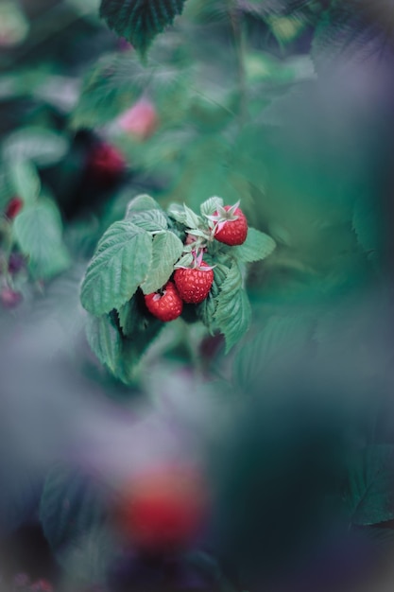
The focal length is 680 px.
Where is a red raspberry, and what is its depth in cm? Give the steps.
Location: (162, 509)
Edges: (126, 537), (202, 479)
Span in pixels = sqrt((202 - 126)^2 + (537 - 479)^2) = 96 px
Physical span: about 2.0 cm
Depth = focal length * physical span / span in pixels = 680 * 2.0 / 96 = 14.2 cm
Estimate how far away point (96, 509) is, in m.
0.143
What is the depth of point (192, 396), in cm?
14.6
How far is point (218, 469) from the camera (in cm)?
14.3
